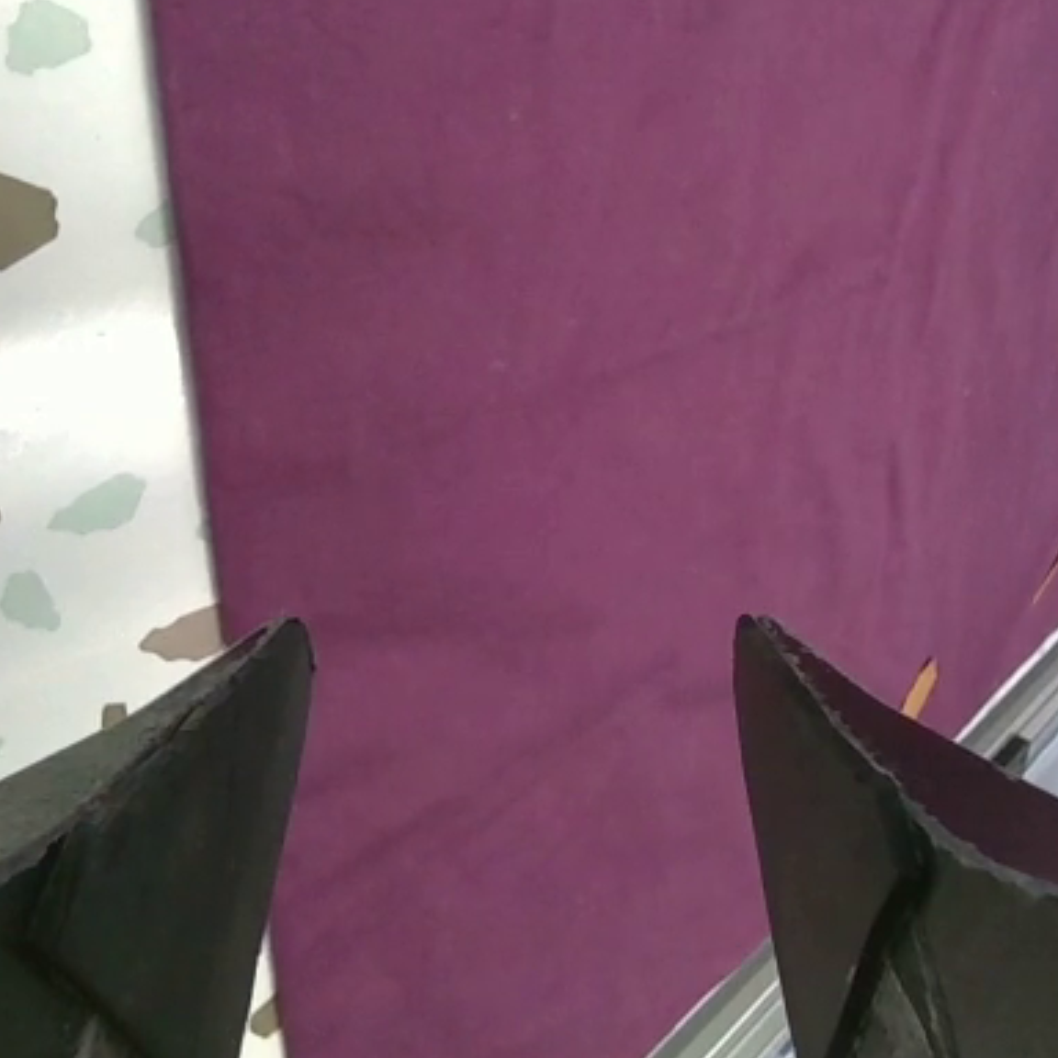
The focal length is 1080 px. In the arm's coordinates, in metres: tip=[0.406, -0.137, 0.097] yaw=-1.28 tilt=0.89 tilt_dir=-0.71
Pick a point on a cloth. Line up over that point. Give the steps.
Cloth: pixel (679, 163)
Where the gripper would land: (217, 456)
Gap right in the image ≈ 0.134 m
Gap up in the image ≈ 0.040 m
Image right, in the arm's axes = (cos(yaw), sin(yaw)) = (cos(-1.28), sin(-1.28)) = (0.287, -0.958)
Image up, in the arm's axes = (-sin(yaw), cos(yaw)) = (0.958, 0.287)
Move = gap right × image right + gap up × image up = 0.134 × (0.287, -0.958) + 0.040 × (0.958, 0.287) = (0.077, -0.117) m
New position = tip + move = (0.406, -0.137) + (0.077, -0.117) = (0.483, -0.254) m
Length of the move = √(0.077² + (-0.117)²) = 0.140 m
Already lined up (within 0.02 m)? 0.140 ≥ 0.02, so no
